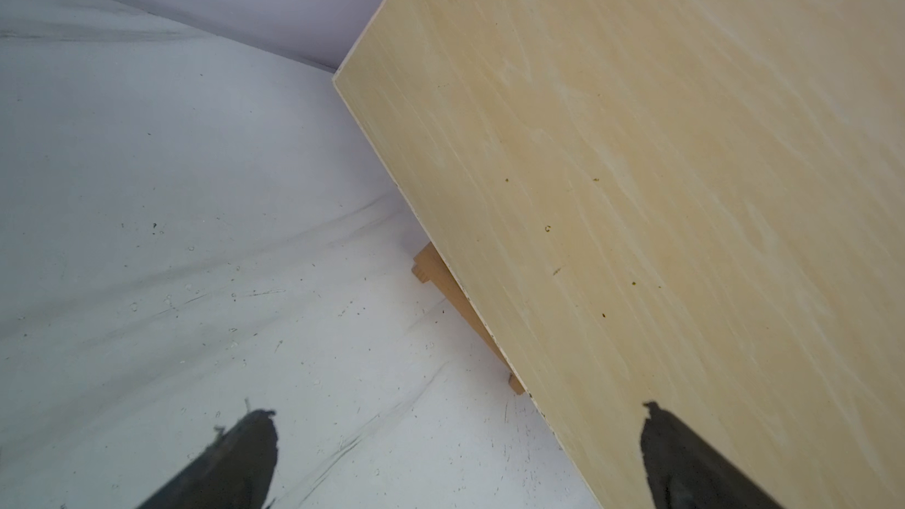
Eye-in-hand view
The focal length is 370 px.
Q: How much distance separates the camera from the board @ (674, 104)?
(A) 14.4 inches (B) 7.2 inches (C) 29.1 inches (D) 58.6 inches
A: B
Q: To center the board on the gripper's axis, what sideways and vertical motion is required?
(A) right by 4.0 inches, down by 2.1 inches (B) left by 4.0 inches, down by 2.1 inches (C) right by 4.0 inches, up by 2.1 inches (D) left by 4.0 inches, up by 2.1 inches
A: C
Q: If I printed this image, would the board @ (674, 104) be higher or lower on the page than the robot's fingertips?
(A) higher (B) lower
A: A
